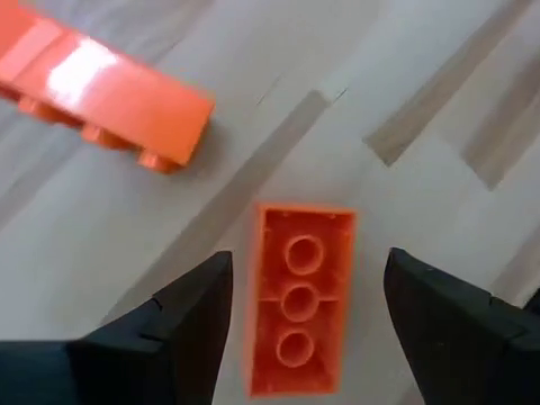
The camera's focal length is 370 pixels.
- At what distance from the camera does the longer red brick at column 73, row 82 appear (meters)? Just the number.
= 0.094
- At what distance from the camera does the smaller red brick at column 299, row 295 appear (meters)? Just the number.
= 0.117
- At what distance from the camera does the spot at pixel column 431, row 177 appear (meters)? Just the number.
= 0.156
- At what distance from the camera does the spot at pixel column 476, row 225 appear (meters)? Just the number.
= 0.165
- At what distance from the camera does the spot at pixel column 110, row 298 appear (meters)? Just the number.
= 0.130
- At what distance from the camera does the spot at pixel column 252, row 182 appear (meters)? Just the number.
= 0.137
